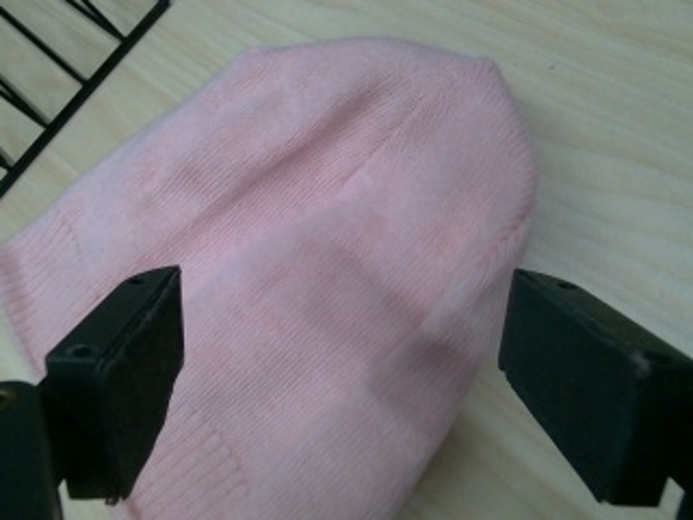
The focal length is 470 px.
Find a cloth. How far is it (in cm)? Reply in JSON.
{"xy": [325, 187], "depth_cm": 17.3}
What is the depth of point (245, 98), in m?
0.176
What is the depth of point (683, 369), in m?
0.062
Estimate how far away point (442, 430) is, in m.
0.141
